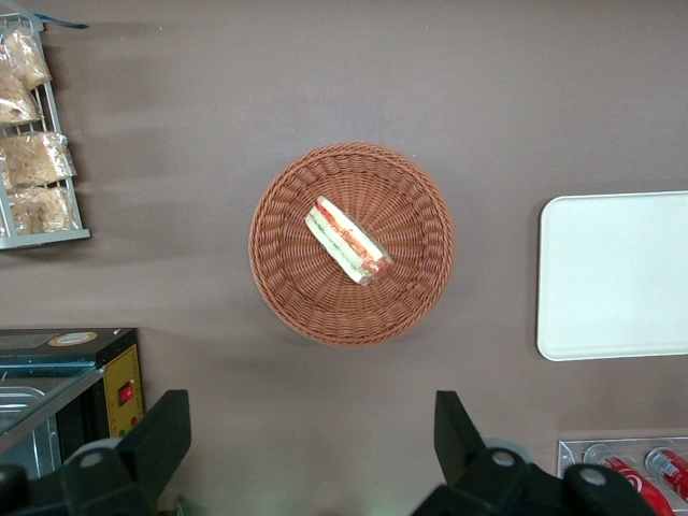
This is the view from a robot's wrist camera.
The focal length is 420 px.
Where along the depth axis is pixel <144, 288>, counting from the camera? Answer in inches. about 24.7 inches
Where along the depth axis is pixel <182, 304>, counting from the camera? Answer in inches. about 24.9 inches
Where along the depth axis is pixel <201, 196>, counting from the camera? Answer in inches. about 23.9 inches
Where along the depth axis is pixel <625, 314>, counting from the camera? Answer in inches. about 25.3 inches
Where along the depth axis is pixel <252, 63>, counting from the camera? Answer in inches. about 22.8 inches
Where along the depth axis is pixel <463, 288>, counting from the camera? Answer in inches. about 25.1 inches
